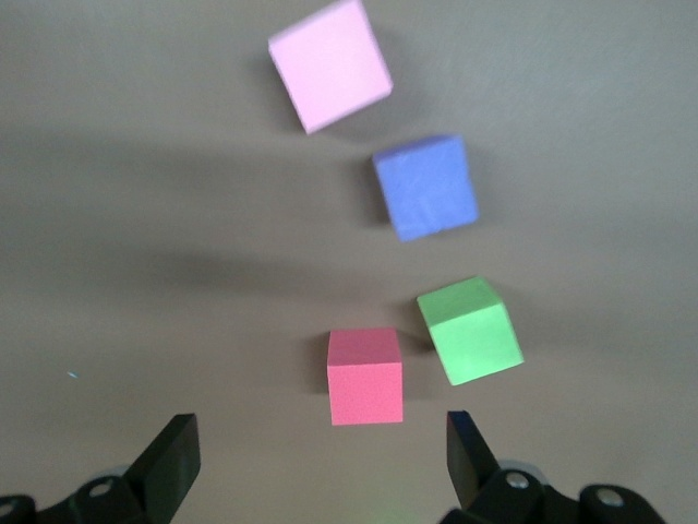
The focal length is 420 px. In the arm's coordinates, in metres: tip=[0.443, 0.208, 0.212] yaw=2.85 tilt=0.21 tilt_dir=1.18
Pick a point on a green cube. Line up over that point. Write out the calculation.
Green cube: at (466, 316)
Going straight down, the gripper lands at: (341, 253)
Offset right in the image ≈ 0.095 m
Offset up in the image ≈ -0.033 m
Image right, in the arm's axes = (cos(yaw), sin(yaw)) = (cos(2.85), sin(2.85)) = (-0.958, 0.287)
Image up, in the arm's axes = (-sin(yaw), cos(yaw)) = (-0.287, -0.958)
Move = offset right * image right + offset up * image up = 0.095 * (-0.958, 0.287) + (-0.033) * (-0.287, -0.958) = (-0.082, 0.059) m
Target = tip + move = (0.443, 0.208) + (-0.082, 0.059) = (0.361, 0.267) m
Distance to move = sqrt((-0.082)^2 + 0.059^2) = 0.101 m
Lined up before the move (within 0.02 m)? 0.101 >= 0.02, so no
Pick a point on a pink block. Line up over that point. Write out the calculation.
Pink block: at (328, 59)
Going straight down, the gripper lands at: (341, 253)
Offset right in the image ≈ -0.004 m
Offset up in the image ≈ 0.146 m
Image right, in the arm's axes = (cos(yaw), sin(yaw)) = (cos(2.85), sin(2.85)) = (-0.958, 0.287)
Image up, in the arm's axes = (-sin(yaw), cos(yaw)) = (-0.287, -0.958)
Move = offset right * image right + offset up * image up = -0.004 * (-0.958, 0.287) + 0.146 * (-0.287, -0.958) = (-0.038, -0.141) m
Target = tip + move = (0.443, 0.208) + (-0.038, -0.141) = (0.405, 0.067) m
Distance to move = sqrt((-0.038)^2 + (-0.141)^2) = 0.146 m
Lined up before the move (within 0.02 m)? 0.146 >= 0.02, so no
